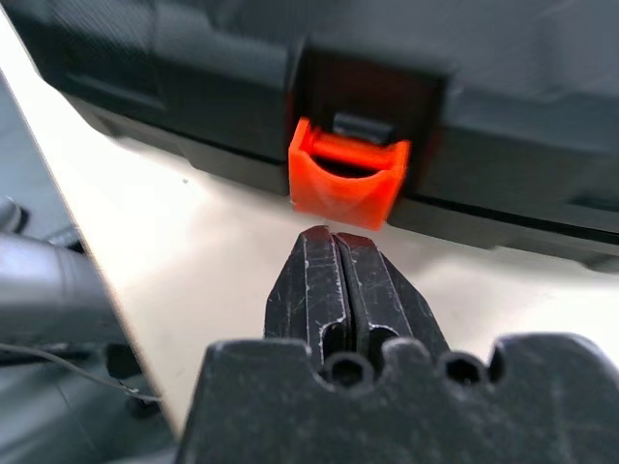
Query: How far back from the lens is the latch at column 348, row 179 in centimetres?
Result: 8.2 centimeters
Query: please estimate depth for the spot at pixel column 341, row 341
In centimetres, please.
Result: 6.5 centimeters
Query: Find out if the spot at pixel column 419, row 180 is farther than 20 centimeters from the camera
Result: no
Query: the depth at the spot at pixel column 59, row 163 in centimetres?
Result: 15.0 centimeters
Query: What's the distance to the spot at pixel column 183, row 296 from the camera position in centimetres?
Result: 12.6 centimeters
Query: Estimate, in the real 3D scene, the distance from the spot at pixel column 98, row 130 to the latch at column 348, row 179. In centimetres, please.
Result: 10.9 centimeters
Query: In terms of distance from the camera, does the spot at pixel column 423, row 260 exceed the spot at pixel column 55, row 154?
Result: no
Query: What is the distance between the camera and the spot at pixel column 98, row 130 in centimetres?
Result: 14.3 centimeters
